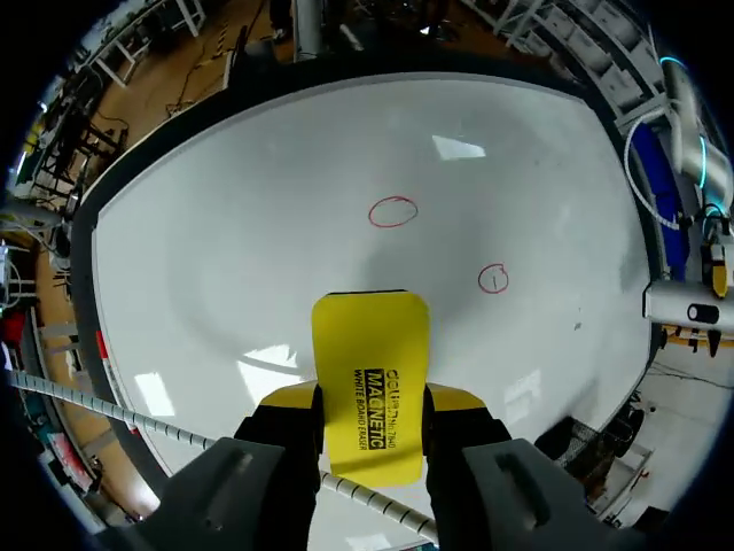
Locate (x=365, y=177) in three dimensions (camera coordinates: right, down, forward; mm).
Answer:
(-6, -86, 187)

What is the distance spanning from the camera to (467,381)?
19.1 centimetres

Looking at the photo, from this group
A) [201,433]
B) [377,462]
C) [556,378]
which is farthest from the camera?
[556,378]

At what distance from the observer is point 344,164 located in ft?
0.611

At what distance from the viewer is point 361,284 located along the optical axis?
185 mm

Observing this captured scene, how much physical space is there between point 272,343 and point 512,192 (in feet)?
0.850

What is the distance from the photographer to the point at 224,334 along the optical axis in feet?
0.566

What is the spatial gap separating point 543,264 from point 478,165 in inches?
4.63

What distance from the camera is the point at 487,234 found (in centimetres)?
19.6

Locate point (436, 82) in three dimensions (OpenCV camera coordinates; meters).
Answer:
(0.071, -0.224, 0.197)

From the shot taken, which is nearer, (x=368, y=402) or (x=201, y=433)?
(x=368, y=402)

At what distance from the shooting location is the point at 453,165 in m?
0.195

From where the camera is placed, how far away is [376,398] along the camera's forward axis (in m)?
0.092

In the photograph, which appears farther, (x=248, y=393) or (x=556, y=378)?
(x=556, y=378)

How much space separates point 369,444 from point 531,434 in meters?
0.242

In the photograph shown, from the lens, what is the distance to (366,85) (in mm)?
190

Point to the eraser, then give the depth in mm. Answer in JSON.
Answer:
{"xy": [369, 357], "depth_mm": 92}

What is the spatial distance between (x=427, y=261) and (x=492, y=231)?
0.071 meters
